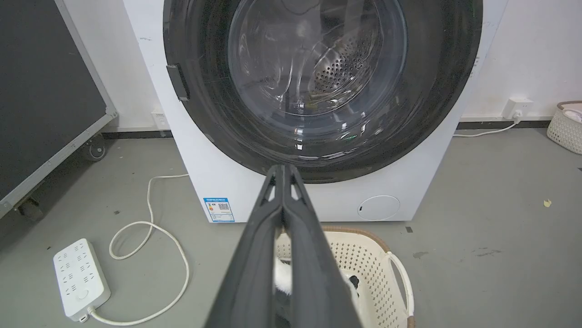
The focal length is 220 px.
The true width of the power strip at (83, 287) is 10.9 centimeters.
